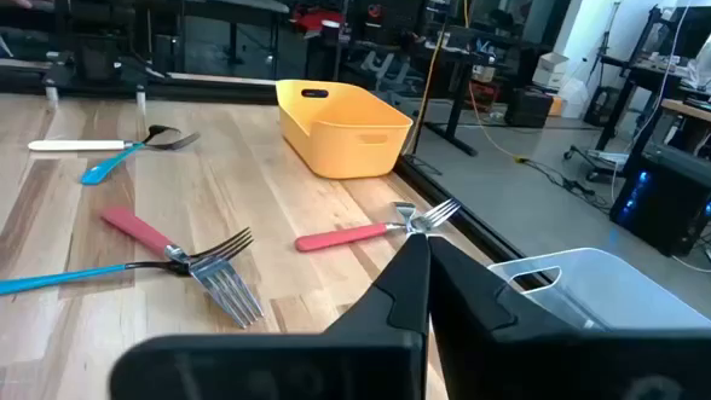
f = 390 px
The gripper should point straight at the teal handle @ (12,285). How far must it move in each in-plane direction (centimeters)? No need to be exact. Digits only. Count left and up as positive.
27, -10
I want to know the distance between the gripper fingertips and the fork @ (312,242). [centimeters] No need to be exact. Digits only.
28
How far in front of the end effector tip, along its axis, is the teal handle @ (12,285) (centimeters)? No need to be exact. Digits only.
13
